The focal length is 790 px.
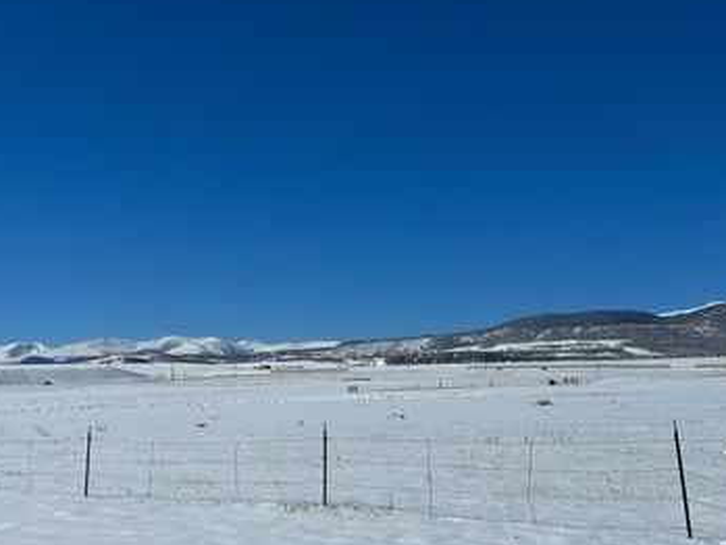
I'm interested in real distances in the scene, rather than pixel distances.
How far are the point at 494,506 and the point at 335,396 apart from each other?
2216 inches

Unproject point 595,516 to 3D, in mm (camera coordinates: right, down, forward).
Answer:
(4680, 4945, 16064)

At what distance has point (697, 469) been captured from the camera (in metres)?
23.0

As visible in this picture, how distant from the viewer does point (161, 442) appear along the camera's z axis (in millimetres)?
33832

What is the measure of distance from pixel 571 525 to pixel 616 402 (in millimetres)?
41361

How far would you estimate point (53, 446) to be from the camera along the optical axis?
108 feet

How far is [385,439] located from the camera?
32486 millimetres

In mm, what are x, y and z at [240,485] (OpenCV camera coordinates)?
(-3462, 6017, 21833)

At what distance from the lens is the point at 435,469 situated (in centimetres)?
2365

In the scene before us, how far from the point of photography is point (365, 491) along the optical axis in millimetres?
19979

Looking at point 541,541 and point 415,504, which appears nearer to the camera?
point 541,541

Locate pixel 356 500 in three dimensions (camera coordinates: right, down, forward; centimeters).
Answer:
(-16, 546, 1869)

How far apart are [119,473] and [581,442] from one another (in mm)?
16839

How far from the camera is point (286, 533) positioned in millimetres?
14069

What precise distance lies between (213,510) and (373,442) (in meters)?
15.8

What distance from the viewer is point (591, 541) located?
13.1 m

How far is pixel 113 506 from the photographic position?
17.3m

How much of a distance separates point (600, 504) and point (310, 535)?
729 centimetres

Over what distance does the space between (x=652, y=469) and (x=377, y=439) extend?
40.7ft
